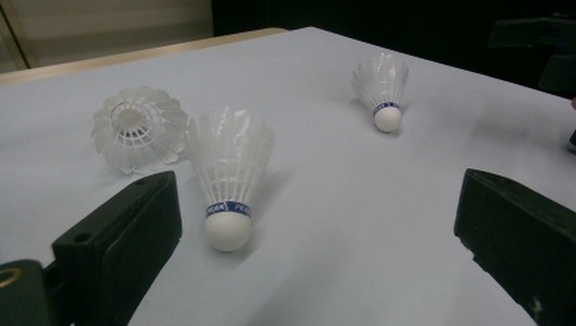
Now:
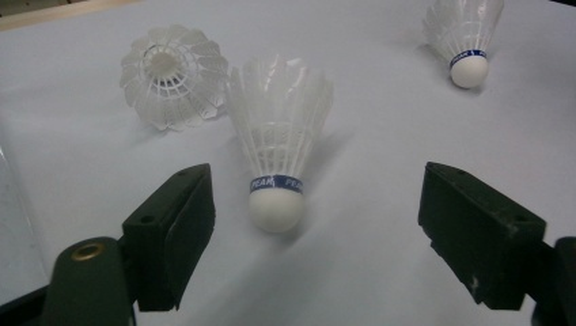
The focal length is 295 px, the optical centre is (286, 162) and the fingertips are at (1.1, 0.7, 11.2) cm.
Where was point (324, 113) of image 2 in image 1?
[267, 152]
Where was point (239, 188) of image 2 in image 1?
[197, 218]
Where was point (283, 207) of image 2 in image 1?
[233, 227]
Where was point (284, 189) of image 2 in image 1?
[233, 212]
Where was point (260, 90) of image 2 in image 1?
[213, 135]
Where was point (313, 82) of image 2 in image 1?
[256, 127]
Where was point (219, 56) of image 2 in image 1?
[179, 110]
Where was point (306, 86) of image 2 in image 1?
[250, 131]
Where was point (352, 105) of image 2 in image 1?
[294, 148]
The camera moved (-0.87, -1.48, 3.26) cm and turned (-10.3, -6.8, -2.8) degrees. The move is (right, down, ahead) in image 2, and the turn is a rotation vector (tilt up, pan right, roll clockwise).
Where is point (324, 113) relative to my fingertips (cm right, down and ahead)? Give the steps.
Same point in image 1: (267, 152)
Lens distortion: small
Without the rotation = (267, 152) rotated by (10.3, 6.8, 2.8) degrees = (304, 98)
Parallax in x = 304 - 324 = -20 px
Pixels from centre = 304 - 286 = 18 px
Depth = (focal length · move right - pixels from centre · move ahead) / parallax = (295 · (-0.87) - 18 · 3.26) / (-20) = (-256.65 - 58.68) / (-20) = -315.33 / (-20) = 15.8 cm
Right of the camera = (x - centre x) · depth / focal length = (324 - 286) · 15.8 / 295 = 2.0 cm
Down from the camera = (y - centre y) · depth / focal length = (113 - 162) · 15.8 / 295 = -2.6 cm
From the fingertips = (right, down, depth) - fingertips = (2.0, -2.6, 15.8) - (1.1, 0.7, 11.2) = (0.9, -3.3, 4.6) cm
Between the fingers? no
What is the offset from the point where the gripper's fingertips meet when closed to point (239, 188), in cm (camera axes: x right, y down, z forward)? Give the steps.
Same point in image 1: (197, 218)
Lens distortion: small
Without the rotation = (197, 218) rotated by (10.3, 6.8, 2.8) degrees = (234, 160)
Parallax in y = 160 - 188 = -28 px
Pixels from centre = 160 - 162 = -2 px
Depth = (focal length · move down - pixels from centre · move ahead) / parallax = (295 · (-1.48) - (-2) · 3.26) / (-28) = (-436.6 - (-6.52)) / (-28) = -430.08 / (-28) = 15.4 cm
Right of the camera = (x - centre x) · depth / focal length = (239 - 286) · 15.4 / 295 = -2.5 cm
Down from the camera = (y - centre y) · depth / focal length = (188 - 162) · 15.4 / 295 = 1.4 cm
From the fingertips = (right, down, depth) - fingertips = (-2.5, 1.4, 15.4) - (1.1, 0.7, 11.2) = (-3.6, 0.7, 4.2) cm
Between the fingers? no
